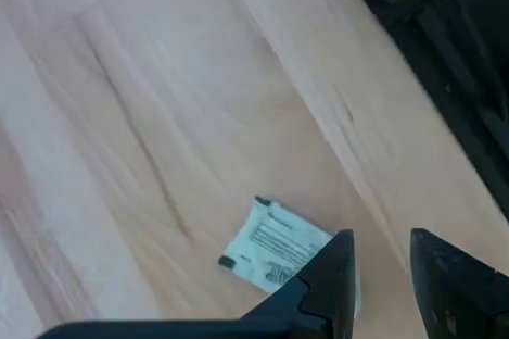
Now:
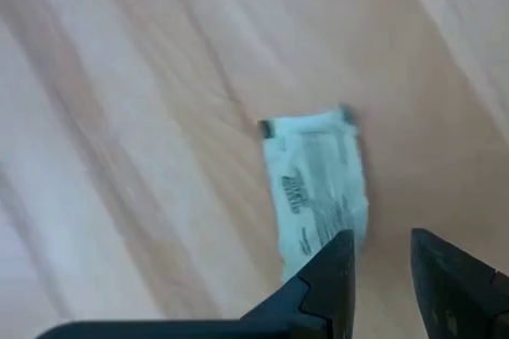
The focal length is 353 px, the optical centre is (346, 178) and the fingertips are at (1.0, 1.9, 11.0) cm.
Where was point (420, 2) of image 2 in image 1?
[320, 130]
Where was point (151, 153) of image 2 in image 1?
[86, 248]
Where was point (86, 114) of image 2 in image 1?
[21, 214]
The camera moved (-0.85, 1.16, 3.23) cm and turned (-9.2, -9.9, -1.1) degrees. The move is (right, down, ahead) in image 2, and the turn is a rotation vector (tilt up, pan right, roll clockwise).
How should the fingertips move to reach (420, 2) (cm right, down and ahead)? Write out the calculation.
In image 1: (320, 130)
Lens distortion: small
Without the rotation = (320, 130) rotated by (9.2, 9.9, 1.1) degrees = (383, 70)
Shift in y = 70 − 2 = 68 px
Pixels from centre = 70 − 178 = -108 px
Depth = (focal length × move down − pixels from centre × move ahead) ÷ shift = (353 × 1.16 − (-108) × 3.23) ÷ 68 = (409.48 − (-348.84)) ÷ 68 = 758.32 ÷ 68 = 11.2 cm
Right of the camera = (x − centre x) × depth ÷ focal length = (420 − 346) × 11.2 ÷ 353 = 2.3 cm
Down from the camera = (y − centre y) × depth ÷ focal length = (2 − 178) × 11.2 ÷ 353 = -5.6 cm
From the fingertips = (right, down, depth) − fingertips = (2.3, -5.6, 11.2) − (1.0, 1.9, 11.0) = (1.3, -7.5, 0.2) cm
Between the fingers? no
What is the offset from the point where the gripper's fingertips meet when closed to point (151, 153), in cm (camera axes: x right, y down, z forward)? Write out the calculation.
In image 1: (86, 248)
Lens distortion: small
Without the rotation = (86, 248) rotated by (9.2, 9.9, 1.1) degrees = (173, 182)
Shift in y = 182 − 153 = 29 px
Pixels from centre = 182 − 178 = 4 px
Depth = (focal length × move down − pixels from centre × move ahead) ÷ shift = (353 × 1.16 − 4 × 3.23) ÷ 29 = (409.48 − 12.92) ÷ 29 = 396.56 ÷ 29 = 13.7 cm
Right of the camera = (x − centre x) × depth ÷ focal length = (151 − 346) × 13.7 ÷ 353 = -7.6 cm
Down from the camera = (y − centre y) × depth ÷ focal length = (153 − 178) × 13.7 ÷ 353 = -1.0 cm
From the fingertips = (right, down, depth) − fingertips = (-7.6, -1.0, 13.7) − (1.0, 1.9, 11.0) = (-8.6, -2.9, 2.7) cm
Between the fingers? no
